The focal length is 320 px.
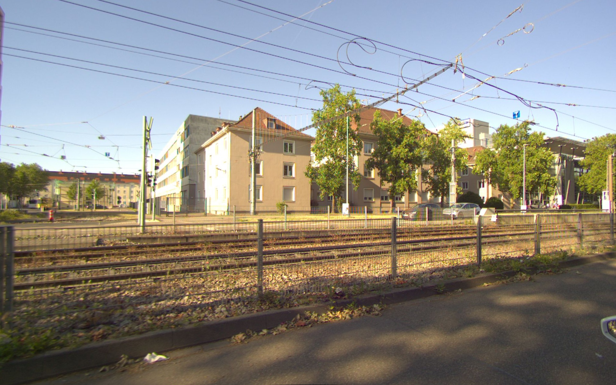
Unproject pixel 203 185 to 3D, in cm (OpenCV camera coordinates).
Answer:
(-1623, -131, 4820)

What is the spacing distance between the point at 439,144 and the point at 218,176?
3259 cm

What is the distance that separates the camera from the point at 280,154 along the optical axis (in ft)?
134

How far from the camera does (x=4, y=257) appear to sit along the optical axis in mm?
7465

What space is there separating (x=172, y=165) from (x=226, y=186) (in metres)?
47.7

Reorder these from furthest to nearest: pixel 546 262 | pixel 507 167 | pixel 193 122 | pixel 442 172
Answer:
pixel 193 122 → pixel 507 167 → pixel 442 172 → pixel 546 262

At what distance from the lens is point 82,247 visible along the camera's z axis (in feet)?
30.6

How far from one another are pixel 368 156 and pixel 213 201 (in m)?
22.4

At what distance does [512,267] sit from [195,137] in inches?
2454

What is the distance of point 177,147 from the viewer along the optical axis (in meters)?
73.3

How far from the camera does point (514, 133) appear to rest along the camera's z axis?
59.6 meters

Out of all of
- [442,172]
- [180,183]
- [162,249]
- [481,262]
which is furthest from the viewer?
[180,183]

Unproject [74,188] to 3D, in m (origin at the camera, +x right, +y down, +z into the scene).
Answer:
(-53.94, -1.40, 72.16)

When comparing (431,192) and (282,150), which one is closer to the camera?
(282,150)

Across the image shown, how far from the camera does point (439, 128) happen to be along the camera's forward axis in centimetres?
5165

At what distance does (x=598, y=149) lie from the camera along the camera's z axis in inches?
2894

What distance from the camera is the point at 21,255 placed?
7.38 meters

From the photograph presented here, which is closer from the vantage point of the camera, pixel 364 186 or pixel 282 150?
pixel 282 150

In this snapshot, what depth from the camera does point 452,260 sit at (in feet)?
21.7

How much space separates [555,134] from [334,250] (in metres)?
92.9

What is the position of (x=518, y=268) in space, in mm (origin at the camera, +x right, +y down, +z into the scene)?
(4248, 1437, 6447)

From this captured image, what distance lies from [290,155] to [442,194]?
33.4 meters
